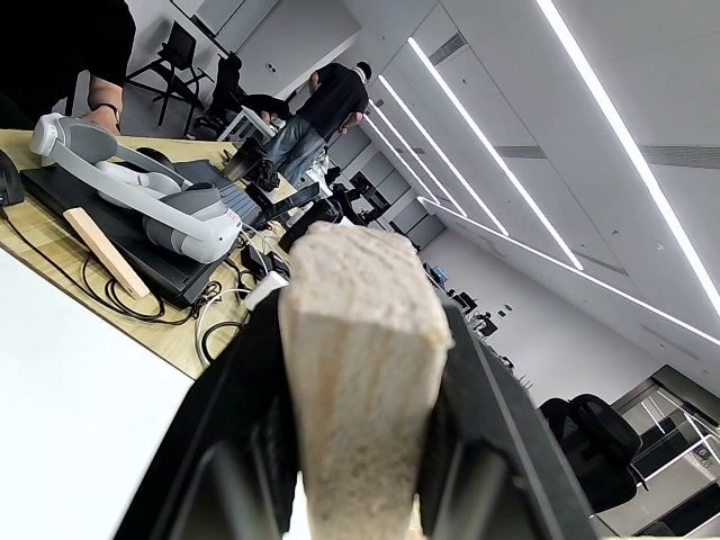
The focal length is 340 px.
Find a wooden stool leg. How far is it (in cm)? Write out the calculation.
Location: (353, 297)
Opposite edges: (289, 381), (439, 381)
Size in the image = 439 - 289 = 150 px
Real size: about 2.6 cm
Distance from the camera = focal length * real size / size in the image = 340 * 2.6 / 150 = 5.9 cm
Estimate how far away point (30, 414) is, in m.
0.262
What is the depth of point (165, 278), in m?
0.481
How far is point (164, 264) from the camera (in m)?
0.501
